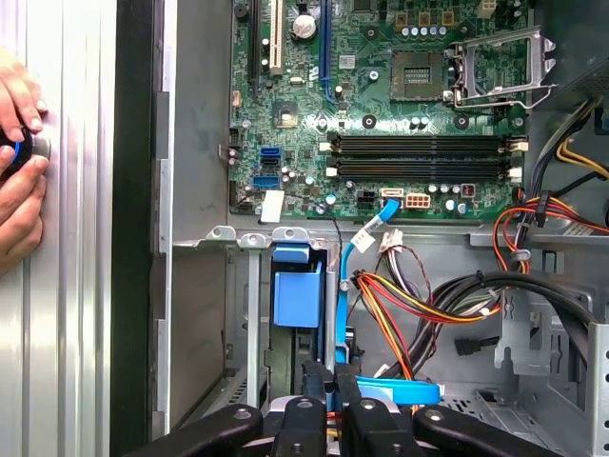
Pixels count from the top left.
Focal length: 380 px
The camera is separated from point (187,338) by 9.9 inches.
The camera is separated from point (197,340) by 10.6 inches.
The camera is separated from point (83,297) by 14.5 inches.
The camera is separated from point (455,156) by 11.9 inches.
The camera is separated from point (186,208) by 10.1 inches.
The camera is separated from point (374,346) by 13.0 inches.
